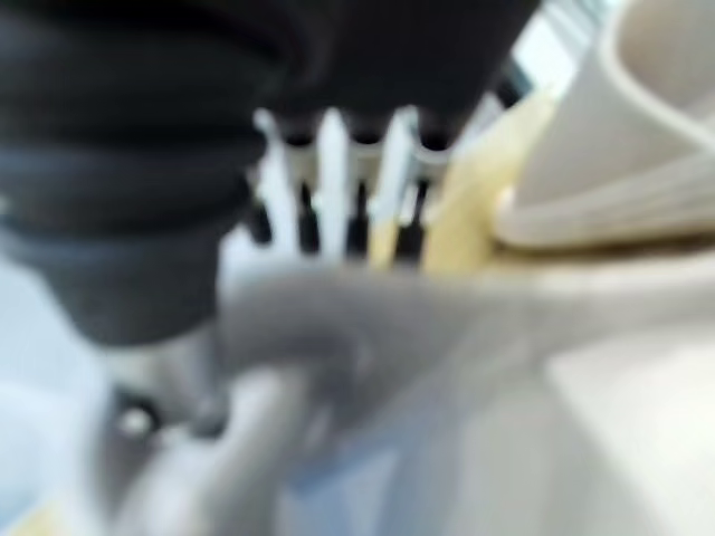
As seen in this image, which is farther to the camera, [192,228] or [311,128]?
[311,128]

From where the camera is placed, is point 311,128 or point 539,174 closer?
point 311,128

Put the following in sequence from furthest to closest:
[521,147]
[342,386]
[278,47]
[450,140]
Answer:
[521,147]
[342,386]
[450,140]
[278,47]

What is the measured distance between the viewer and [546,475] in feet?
0.427

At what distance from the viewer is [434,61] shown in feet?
0.217

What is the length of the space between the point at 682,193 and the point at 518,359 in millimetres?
83

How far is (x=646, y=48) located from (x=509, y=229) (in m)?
0.086

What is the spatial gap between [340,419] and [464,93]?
11.0 centimetres

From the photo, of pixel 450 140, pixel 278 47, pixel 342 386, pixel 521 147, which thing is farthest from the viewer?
pixel 521 147

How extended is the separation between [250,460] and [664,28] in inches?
8.47

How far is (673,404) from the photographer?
141 mm

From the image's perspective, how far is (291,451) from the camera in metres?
0.119

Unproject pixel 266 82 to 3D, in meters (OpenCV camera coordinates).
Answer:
(-0.011, -0.030, 0.052)

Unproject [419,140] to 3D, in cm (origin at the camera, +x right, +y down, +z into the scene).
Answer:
(2.2, -4.0, 9.9)

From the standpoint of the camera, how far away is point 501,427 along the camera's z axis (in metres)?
0.136

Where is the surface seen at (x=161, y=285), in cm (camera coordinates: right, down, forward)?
(-3.1, 0.0, 6.2)

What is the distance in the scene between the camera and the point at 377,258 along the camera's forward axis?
17.0 cm

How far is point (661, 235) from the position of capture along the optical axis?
5.78 inches

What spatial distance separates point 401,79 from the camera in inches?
2.73

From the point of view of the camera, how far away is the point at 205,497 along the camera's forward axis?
0.334ft

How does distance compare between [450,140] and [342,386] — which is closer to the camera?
[450,140]

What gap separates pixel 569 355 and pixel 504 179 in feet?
0.379
